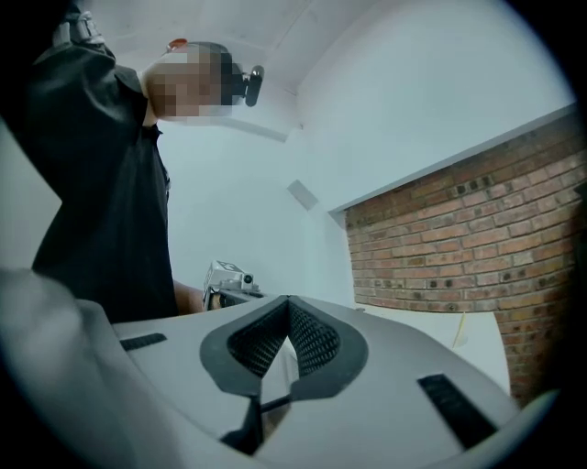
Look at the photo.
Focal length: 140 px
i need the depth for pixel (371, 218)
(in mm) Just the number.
787
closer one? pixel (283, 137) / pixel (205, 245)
pixel (205, 245)
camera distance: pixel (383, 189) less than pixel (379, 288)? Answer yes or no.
Yes.
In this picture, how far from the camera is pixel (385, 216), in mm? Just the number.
711
